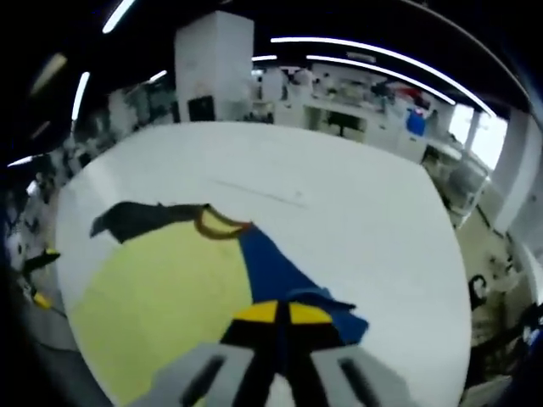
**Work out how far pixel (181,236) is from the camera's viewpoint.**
about 12.4 in

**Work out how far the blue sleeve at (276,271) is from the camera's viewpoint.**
about 10.7 in

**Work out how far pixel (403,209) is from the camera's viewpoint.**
about 15.8 in

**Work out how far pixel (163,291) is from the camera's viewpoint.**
about 9.1 in

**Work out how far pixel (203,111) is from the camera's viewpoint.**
about 81.6 in

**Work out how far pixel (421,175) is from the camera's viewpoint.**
about 22.8 in

